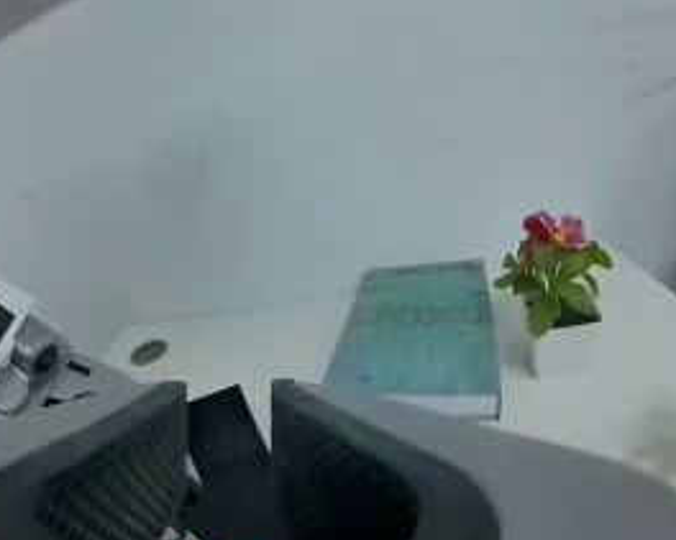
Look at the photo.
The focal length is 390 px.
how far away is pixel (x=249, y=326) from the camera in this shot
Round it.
Approximately 0.59 meters.

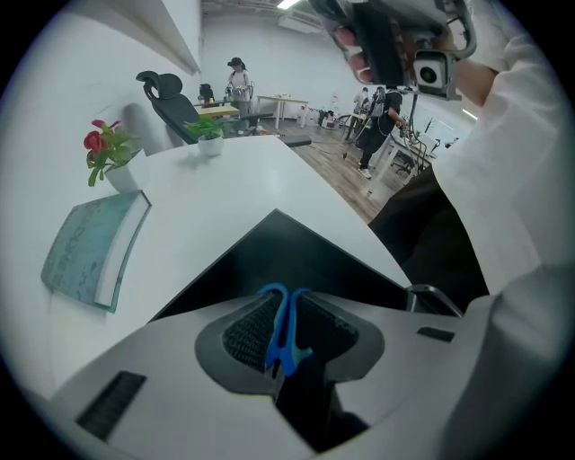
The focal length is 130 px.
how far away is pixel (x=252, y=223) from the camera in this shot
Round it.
Approximately 0.18 meters.

